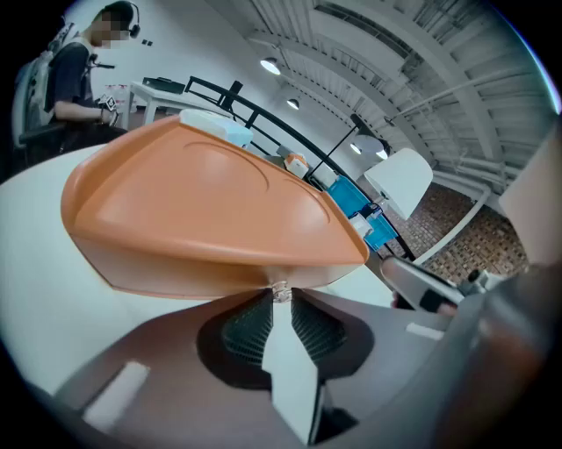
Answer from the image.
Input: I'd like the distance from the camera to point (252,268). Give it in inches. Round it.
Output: 3in
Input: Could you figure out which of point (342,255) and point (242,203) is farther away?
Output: point (342,255)
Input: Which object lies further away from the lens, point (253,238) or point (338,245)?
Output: point (338,245)
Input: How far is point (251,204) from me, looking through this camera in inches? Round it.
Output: 4in
